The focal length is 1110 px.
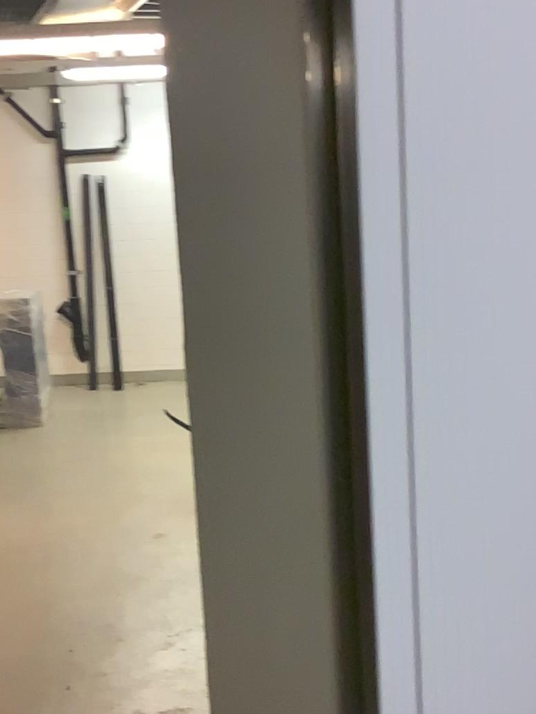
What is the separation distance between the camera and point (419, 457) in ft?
1.66

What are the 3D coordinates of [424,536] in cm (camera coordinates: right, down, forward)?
(7, 8, 51)

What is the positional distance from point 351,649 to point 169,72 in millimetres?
846

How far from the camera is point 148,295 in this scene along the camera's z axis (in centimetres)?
271

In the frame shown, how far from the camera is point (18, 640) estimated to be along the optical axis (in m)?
2.69

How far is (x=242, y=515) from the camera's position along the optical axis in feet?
3.75

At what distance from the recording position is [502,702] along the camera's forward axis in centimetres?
54

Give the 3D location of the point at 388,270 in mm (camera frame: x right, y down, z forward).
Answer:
(52, -38, 480)

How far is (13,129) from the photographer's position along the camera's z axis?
2.55 metres

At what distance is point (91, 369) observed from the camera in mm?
2673

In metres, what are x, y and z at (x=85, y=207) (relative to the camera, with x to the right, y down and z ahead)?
(-0.42, -0.35, 2.61)

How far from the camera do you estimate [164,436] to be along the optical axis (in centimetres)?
274

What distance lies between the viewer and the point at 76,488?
2687 millimetres
